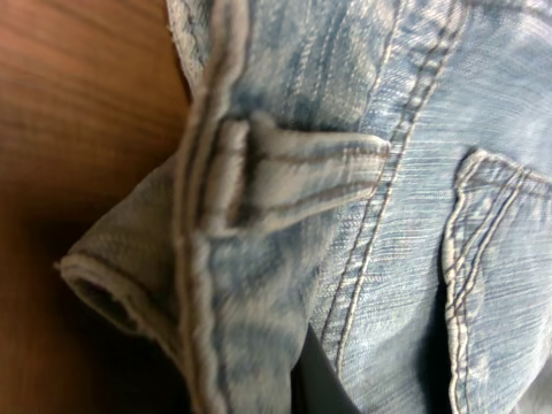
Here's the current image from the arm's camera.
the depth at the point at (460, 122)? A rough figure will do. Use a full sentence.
The distance from the camera to the point at (460, 122) is 15 cm.
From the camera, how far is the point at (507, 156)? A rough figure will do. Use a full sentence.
The range from the camera to the point at (507, 156) is 18 cm.
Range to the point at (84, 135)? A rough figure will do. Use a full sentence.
The depth of the point at (84, 135) is 7 cm.
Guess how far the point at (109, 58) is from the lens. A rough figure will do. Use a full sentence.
The distance from the camera to the point at (109, 58) is 7 cm.
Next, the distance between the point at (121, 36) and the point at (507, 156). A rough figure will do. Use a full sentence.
The distance separating the point at (121, 36) and the point at (507, 156) is roughly 18 cm.
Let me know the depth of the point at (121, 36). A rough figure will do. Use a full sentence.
The estimated depth of the point at (121, 36) from the camera is 7 cm.
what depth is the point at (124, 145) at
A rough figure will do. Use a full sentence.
The point at (124, 145) is at a depth of 7 cm.
